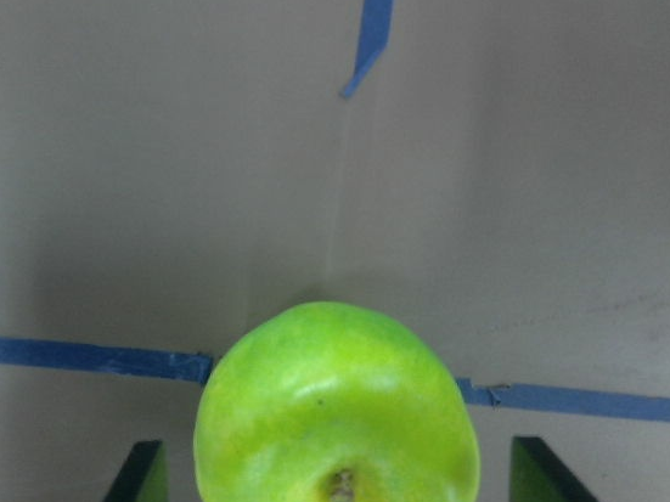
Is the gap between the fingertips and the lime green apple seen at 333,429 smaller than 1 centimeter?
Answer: no
